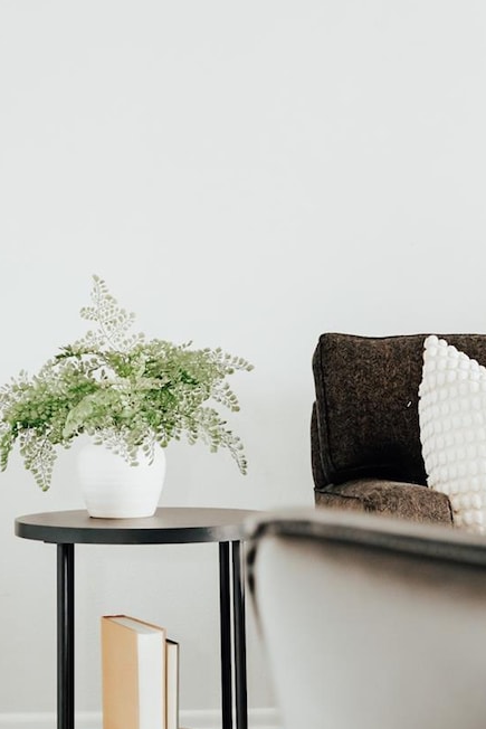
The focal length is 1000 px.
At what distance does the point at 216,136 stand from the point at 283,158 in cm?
17

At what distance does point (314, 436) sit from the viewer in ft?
6.84

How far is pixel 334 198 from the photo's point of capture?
2392 mm

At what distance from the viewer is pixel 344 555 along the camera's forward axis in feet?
0.97

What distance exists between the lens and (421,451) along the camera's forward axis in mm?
1954

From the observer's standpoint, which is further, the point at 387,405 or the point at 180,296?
the point at 180,296

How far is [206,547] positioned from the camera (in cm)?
232

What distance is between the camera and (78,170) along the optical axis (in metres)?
2.36

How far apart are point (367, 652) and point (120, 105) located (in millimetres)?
2208

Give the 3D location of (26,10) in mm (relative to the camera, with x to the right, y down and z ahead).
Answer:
(-511, -833, 2376)

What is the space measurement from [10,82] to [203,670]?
1.45 m

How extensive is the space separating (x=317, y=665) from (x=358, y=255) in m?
2.12

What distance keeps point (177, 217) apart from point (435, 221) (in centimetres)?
62

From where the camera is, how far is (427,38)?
2.42m

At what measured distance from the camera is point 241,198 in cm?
237

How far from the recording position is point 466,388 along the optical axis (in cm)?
175

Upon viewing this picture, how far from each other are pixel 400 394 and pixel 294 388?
412 mm

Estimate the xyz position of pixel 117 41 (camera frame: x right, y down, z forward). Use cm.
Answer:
(-30, -76, 238)

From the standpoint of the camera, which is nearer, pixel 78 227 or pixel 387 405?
pixel 387 405

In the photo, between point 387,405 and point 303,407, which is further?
point 303,407

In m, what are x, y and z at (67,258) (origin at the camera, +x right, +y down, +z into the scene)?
(-0.41, -0.25, 2.34)
